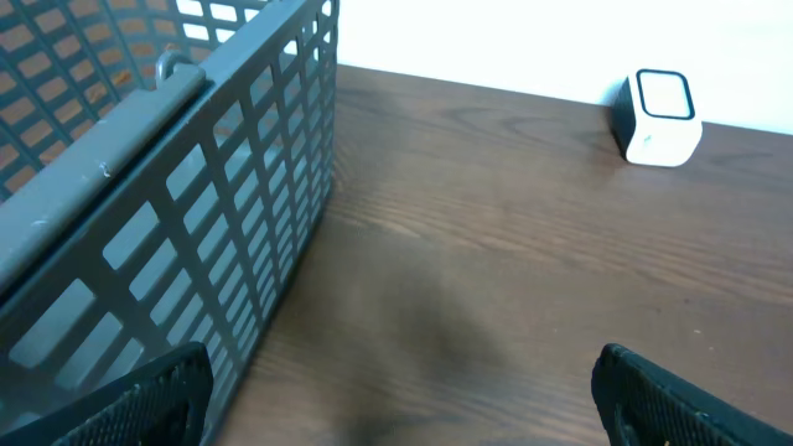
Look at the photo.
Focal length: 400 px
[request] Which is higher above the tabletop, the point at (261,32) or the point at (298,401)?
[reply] point at (261,32)
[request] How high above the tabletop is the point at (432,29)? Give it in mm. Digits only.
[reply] 76
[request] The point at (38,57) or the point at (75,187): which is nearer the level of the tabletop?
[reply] point at (38,57)
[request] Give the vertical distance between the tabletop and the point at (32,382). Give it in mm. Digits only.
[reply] 229
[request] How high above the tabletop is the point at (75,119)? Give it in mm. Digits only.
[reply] 105
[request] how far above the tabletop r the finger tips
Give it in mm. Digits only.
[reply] 262
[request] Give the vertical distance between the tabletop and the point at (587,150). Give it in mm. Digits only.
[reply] 0
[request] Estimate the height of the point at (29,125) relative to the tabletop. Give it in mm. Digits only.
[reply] 128
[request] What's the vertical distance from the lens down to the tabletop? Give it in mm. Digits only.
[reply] 357
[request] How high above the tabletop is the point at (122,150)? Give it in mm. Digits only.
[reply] 278
